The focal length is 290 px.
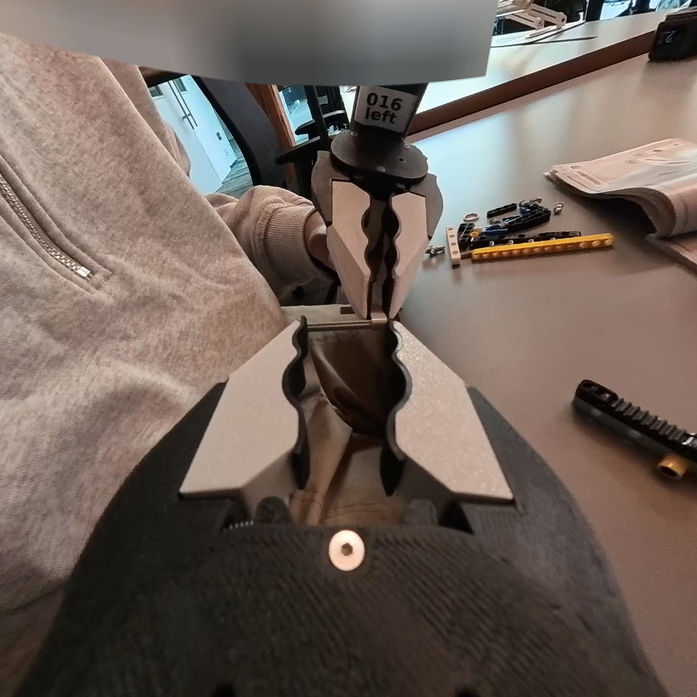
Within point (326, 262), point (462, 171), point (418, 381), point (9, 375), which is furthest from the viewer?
point (462, 171)

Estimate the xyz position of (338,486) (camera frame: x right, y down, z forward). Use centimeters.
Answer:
(-0.6, 8.3, 17.5)

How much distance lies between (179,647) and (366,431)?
167 mm

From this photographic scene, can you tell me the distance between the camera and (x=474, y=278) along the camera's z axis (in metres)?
0.254

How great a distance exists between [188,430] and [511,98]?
871mm

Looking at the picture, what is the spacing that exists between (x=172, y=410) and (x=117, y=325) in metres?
0.055

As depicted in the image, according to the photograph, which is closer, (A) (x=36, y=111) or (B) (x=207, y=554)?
(B) (x=207, y=554)

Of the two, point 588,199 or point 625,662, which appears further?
point 588,199

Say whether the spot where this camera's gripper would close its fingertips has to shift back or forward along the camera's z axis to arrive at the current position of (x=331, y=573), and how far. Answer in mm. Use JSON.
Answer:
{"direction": "back", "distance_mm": 106}

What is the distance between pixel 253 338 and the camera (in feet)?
0.724

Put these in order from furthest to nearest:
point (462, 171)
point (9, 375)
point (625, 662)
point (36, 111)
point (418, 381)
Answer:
point (462, 171) > point (36, 111) > point (9, 375) > point (418, 381) > point (625, 662)

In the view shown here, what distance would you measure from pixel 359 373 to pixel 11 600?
160 millimetres

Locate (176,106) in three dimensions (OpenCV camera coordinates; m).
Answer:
(-2.158, -3.037, 3.671)

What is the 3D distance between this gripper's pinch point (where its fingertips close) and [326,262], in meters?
0.152

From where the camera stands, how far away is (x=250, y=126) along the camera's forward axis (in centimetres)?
100.6

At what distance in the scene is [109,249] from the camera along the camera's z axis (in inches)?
6.32

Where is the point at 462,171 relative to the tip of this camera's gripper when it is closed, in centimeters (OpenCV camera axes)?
(16.8, -24.6, 27.7)

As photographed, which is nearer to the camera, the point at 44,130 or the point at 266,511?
the point at 266,511

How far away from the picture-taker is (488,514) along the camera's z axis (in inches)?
2.32

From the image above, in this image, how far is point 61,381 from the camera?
0.419 feet

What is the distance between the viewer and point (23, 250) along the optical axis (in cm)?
12.9

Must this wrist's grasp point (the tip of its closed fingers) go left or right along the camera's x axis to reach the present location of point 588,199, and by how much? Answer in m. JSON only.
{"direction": "right", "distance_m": 0.237}

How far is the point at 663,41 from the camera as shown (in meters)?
0.502

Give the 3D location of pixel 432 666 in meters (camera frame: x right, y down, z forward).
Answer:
(0.011, 0.042, 0.039)

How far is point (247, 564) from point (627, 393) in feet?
0.643

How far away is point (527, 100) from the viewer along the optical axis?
0.587m

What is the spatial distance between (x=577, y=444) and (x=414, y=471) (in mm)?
126
